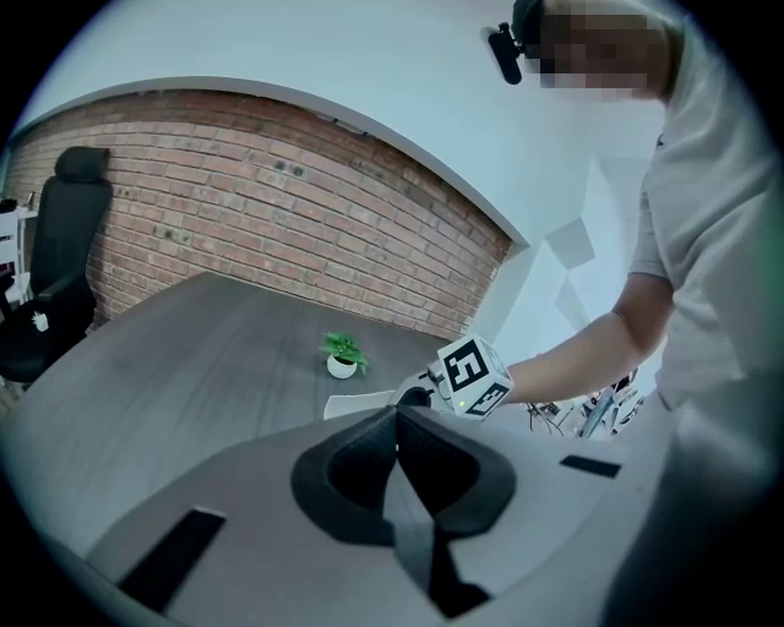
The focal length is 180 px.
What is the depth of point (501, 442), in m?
0.060
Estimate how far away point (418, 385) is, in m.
0.262
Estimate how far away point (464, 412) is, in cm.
19.2
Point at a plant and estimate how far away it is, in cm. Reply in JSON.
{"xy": [338, 344], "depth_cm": 38.1}
